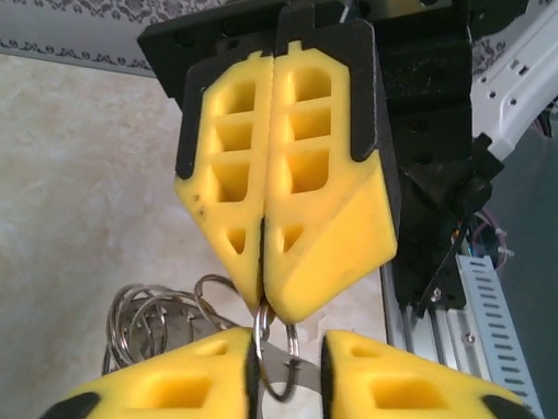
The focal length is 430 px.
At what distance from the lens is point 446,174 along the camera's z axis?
0.385m

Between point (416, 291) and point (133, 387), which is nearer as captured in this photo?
point (133, 387)

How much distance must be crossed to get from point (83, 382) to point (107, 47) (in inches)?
21.76

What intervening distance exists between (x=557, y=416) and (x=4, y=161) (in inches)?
24.08

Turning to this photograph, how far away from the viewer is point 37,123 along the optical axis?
537 millimetres

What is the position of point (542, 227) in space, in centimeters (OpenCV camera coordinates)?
(33.1, 2.3, 53.2)

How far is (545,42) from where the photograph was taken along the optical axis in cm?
34.5

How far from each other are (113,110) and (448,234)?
17.55 inches

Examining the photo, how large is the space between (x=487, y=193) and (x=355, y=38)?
332mm

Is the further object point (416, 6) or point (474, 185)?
point (474, 185)

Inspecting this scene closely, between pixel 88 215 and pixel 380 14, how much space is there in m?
0.405

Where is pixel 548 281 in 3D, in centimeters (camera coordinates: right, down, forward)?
(30.2, 8.1, 47.6)

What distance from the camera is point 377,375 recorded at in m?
0.072

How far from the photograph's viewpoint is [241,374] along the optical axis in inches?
2.90

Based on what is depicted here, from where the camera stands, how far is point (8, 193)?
45.8 centimetres

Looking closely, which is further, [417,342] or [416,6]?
[417,342]

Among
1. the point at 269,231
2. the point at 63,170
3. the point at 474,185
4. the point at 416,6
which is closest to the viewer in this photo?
the point at 269,231

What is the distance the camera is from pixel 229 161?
10.2 cm

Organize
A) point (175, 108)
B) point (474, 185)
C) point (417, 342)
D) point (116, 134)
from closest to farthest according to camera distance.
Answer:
point (474, 185), point (417, 342), point (116, 134), point (175, 108)

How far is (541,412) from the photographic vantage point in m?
0.375

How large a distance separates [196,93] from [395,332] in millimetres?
353

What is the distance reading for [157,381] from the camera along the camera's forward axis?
7.3 centimetres

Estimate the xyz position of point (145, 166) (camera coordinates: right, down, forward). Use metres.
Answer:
(-0.158, -0.052, 0.513)
